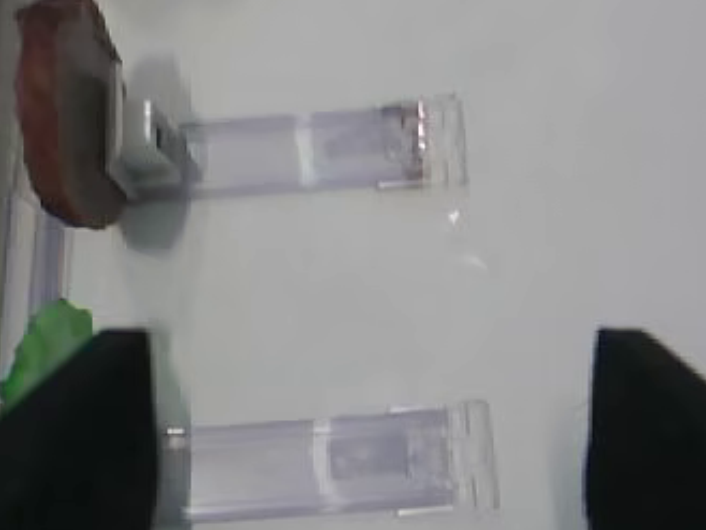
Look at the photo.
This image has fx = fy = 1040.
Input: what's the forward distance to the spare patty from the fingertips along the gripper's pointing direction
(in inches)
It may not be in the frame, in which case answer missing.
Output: 9.4 inches
